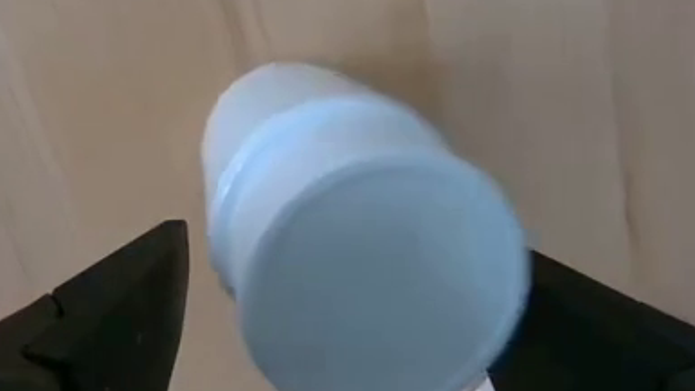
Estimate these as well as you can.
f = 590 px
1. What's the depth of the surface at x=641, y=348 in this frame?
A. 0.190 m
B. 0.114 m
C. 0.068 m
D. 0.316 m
C.
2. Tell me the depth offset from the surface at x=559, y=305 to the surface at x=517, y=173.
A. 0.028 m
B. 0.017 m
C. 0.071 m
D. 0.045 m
C.
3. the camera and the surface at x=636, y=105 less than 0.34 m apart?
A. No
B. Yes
B.
